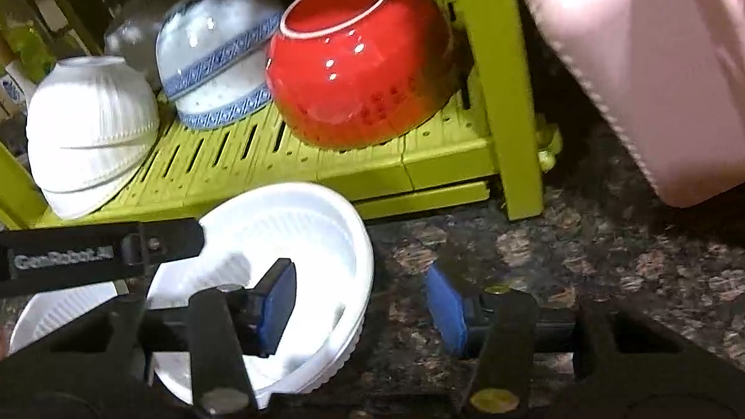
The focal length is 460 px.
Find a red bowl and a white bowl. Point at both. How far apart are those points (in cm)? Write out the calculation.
Red bowl: at (359, 67), depth: about 22.8 cm
White bowl: at (92, 100), depth: about 28.8 cm
Offset across the image: about 19.3 cm
Depth offset = 28.8 - 22.8 = 6.0 cm
Straight-line distance = sqrt(offset across the image^2 + depth offset^2) = sqrt(19.3^2 + 6.0^2) = 20.2 cm
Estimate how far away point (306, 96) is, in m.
0.24
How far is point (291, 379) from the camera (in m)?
0.16
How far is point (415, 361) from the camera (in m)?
0.21
